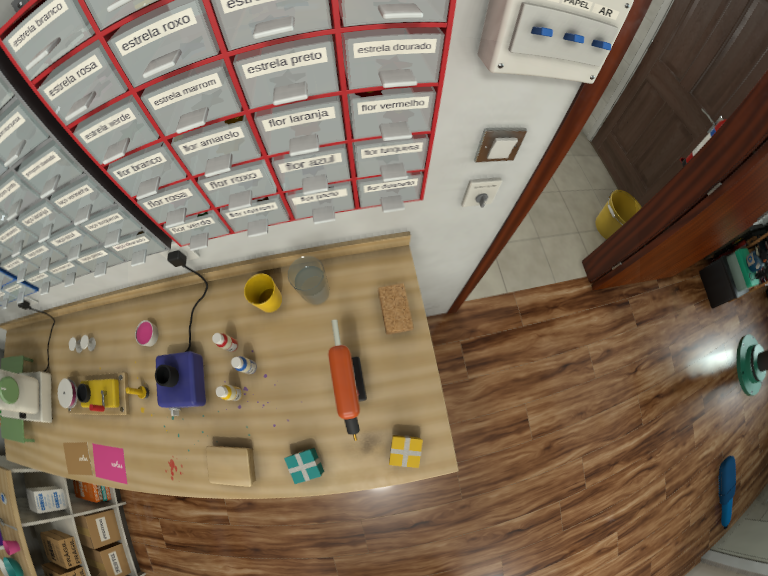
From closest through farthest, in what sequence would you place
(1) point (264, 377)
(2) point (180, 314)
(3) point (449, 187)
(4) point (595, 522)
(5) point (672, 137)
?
1. (3) point (449, 187)
2. (1) point (264, 377)
3. (2) point (180, 314)
4. (4) point (595, 522)
5. (5) point (672, 137)

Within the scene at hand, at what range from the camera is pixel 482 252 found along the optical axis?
3.284 ft

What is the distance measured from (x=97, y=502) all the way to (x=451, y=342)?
231.7cm

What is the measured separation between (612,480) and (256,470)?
73.21 inches

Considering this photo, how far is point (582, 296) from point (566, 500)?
1.174 metres

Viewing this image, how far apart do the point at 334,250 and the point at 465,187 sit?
34.2cm

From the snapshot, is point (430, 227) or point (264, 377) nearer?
point (264, 377)

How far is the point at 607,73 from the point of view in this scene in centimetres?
36.1

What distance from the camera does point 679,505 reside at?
117.5 centimetres

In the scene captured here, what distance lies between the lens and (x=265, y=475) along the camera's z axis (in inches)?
24.80

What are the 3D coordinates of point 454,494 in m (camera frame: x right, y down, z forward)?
(0.342, 1.002, 1.338)

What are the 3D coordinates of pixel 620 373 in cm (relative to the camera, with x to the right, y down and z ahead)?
(139.4, 50.4, 152.5)

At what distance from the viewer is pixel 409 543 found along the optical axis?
1.248 meters

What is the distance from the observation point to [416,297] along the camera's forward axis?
78.1 centimetres

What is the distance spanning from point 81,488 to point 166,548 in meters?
0.608

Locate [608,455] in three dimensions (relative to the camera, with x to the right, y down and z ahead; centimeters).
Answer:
(126.6, 94.4, 136.2)

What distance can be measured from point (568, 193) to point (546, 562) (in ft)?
7.601

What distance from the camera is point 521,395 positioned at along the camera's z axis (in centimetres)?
150.5

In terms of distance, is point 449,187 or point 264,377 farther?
point 264,377

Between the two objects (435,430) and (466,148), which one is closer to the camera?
(466,148)

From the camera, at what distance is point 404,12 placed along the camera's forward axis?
163mm

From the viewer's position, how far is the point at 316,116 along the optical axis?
0.262 metres

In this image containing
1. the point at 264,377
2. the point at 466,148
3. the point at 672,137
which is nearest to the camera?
the point at 466,148
